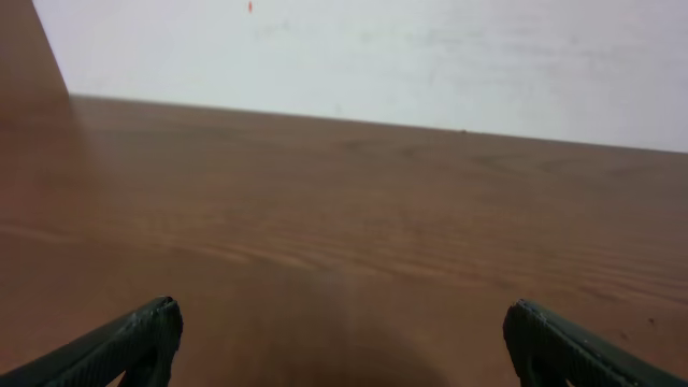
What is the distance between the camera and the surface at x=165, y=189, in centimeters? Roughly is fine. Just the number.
40

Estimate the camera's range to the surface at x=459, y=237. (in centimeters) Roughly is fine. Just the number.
37

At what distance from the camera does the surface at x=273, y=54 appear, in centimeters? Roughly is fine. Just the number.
56

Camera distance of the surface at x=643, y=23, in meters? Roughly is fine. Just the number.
0.49

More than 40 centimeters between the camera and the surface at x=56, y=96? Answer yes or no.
yes

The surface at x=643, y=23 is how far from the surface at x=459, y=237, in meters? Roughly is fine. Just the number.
0.43

